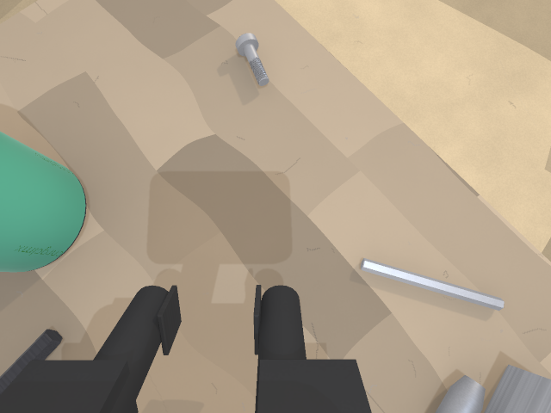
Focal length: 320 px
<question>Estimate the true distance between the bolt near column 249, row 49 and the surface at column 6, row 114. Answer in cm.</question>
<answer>12.8 centimetres</answer>
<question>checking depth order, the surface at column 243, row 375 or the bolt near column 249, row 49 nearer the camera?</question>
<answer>the surface at column 243, row 375</answer>
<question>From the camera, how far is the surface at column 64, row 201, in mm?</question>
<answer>133 millimetres</answer>
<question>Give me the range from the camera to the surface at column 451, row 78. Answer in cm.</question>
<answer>16.9 centimetres</answer>
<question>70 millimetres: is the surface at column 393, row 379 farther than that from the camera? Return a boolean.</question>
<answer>true</answer>
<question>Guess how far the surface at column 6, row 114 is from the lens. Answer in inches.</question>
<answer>6.5 inches</answer>
